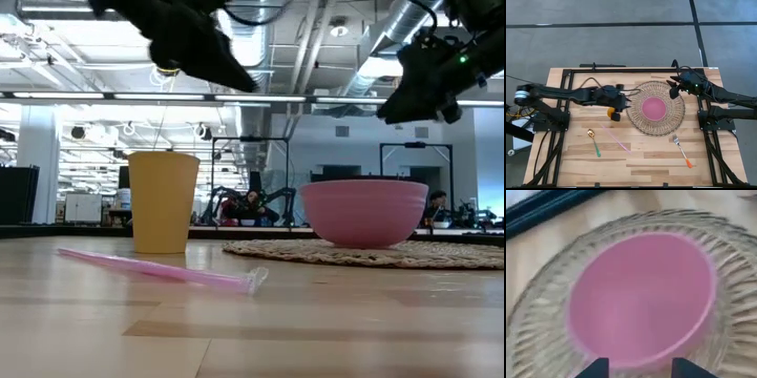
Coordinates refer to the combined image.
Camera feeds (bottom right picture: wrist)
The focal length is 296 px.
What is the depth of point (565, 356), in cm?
37.5
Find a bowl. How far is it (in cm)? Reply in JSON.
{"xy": [640, 296], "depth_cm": 35.1}
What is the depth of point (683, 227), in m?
0.40
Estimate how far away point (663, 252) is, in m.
0.31
